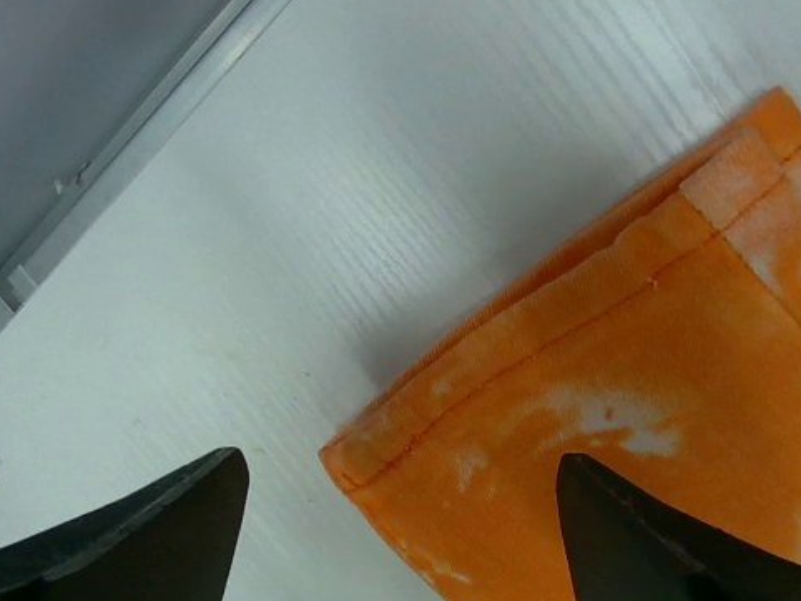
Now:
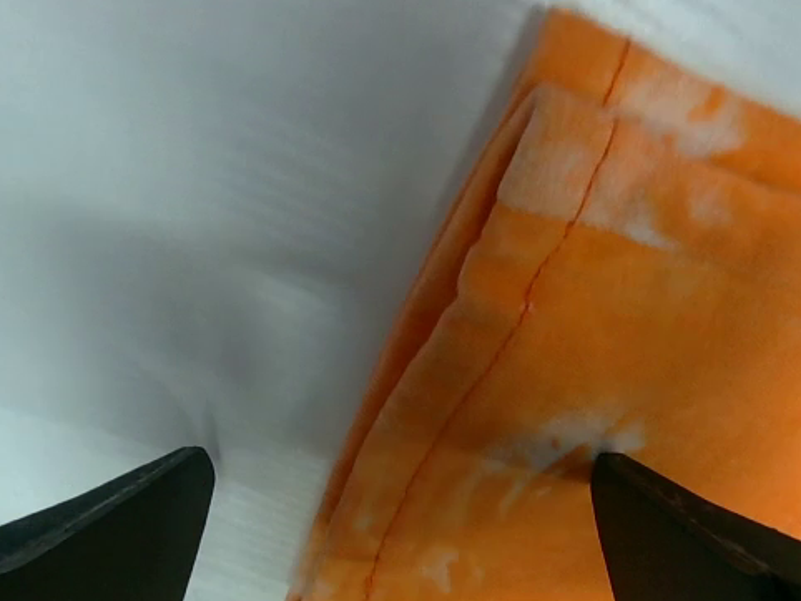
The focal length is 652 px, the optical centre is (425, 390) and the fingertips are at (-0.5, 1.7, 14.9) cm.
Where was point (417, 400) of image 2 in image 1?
[535, 314]
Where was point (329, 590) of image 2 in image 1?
[386, 426]
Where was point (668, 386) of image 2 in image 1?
[719, 404]
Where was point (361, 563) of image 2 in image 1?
[419, 420]
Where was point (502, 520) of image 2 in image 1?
[534, 457]
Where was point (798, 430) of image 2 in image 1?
[794, 500]
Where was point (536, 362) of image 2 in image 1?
[634, 333]
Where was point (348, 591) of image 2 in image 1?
[398, 436]
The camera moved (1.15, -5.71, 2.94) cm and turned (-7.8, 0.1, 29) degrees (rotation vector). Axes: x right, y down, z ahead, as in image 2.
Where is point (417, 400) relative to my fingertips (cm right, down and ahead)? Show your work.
Match in image 1: (535, 314)
Lens distortion: small
Corrected for the turn = (535, 314) rotated by (7.8, -0.1, -29) degrees = (463, 180)
Disparity in y = 180 - 400 = -220 px
Pixels from centre = 180 - 390 = -210 px
Depth = (focal length * move down - pixels from centre * move ahead) / disparity = (652 * (-5.71) - (-210) * 2.94) / (-220) = (-3722.92 - (-617.4)) / (-220) = -3105.52 / (-220) = 14.1 cm
Right of the camera = (x - centre x) * depth / focal length = (417 - 425) * 14.1 / 652 = -0.2 cm
Down from the camera = (y - centre y) * depth / focal length = (400 - 390) * 14.1 / 652 = 0.2 cm
Offset = (right, down, depth) - fingertips = (-0.2, 0.2, 14.1) - (-0.5, 1.7, 14.9) = (0.3, -1.5, -0.8) cm
Between the fingers? maybe
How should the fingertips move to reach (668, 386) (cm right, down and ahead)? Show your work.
Match in image 1: (719, 404)
Lens distortion: small
Corrected for the turn = (719, 404) rotated by (7.8, -0.1, -29) degrees = (671, 171)
Disparity in y = 171 - 386 = -215 px
Pixels from centre = 171 - 390 = -219 px
Depth = (focal length * move down - pixels from centre * move ahead) / disparity = (652 * (-5.71) - (-219) * 2.94) / (-215) = (-3722.92 - (-643.86)) / (-215) = -3079.06 / (-215) = 14.3 cm
Right of the camera = (x - centre x) * depth / focal length = (668 - 425) * 14.3 / 652 = 5.3 cm
Down from the camera = (y - centre y) * depth / focal length = (386 - 390) * 14.3 / 652 = -0.1 cm
Offset = (right, down, depth) - fingertips = (5.3, -0.1, 14.3) - (-0.5, 1.7, 14.9) = (5.8, -1.8, -0.6) cm
Between the fingers? no
